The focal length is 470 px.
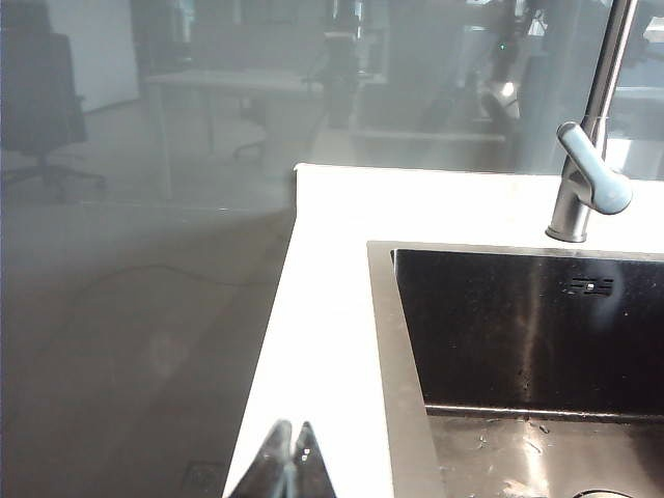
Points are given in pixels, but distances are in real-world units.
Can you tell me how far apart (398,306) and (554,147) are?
373 millimetres

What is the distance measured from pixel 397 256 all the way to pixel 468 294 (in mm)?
93

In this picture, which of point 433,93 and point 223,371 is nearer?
point 433,93

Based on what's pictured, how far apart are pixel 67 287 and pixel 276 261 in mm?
300

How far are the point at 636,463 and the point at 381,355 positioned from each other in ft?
1.28

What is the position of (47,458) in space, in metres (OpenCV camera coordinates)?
(-0.499, 0.353, 0.800)

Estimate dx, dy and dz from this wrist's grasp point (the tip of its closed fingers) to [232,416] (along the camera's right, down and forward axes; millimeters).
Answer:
(-167, 235, 678)

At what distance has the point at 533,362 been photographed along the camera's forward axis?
0.55 metres

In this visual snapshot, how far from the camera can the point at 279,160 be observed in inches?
24.12

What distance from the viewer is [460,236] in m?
0.56

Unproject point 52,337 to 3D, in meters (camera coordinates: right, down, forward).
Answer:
(-0.430, 0.131, 0.706)

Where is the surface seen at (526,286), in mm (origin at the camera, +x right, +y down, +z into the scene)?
(204, 40, 519)

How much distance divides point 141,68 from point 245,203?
0.660ft

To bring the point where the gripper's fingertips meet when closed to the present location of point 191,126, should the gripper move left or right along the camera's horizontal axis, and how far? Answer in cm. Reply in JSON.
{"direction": "left", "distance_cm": 17.9}

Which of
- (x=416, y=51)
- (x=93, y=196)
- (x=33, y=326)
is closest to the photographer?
(x=416, y=51)

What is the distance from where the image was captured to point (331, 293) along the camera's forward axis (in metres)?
0.40

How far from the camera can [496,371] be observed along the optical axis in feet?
1.82

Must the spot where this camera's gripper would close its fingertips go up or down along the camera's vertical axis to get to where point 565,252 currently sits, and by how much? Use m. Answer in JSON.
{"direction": "up", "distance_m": 0.035}

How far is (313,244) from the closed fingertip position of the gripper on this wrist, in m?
0.41

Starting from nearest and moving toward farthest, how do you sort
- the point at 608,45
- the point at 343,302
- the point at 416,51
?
the point at 343,302, the point at 608,45, the point at 416,51

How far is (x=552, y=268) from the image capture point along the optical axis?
512 mm

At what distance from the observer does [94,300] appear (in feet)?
2.24

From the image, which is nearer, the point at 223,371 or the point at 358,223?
the point at 358,223

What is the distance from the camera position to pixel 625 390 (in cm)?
56.5

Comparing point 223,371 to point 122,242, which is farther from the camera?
point 223,371

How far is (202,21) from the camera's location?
0.55 m

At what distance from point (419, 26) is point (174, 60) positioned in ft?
0.96
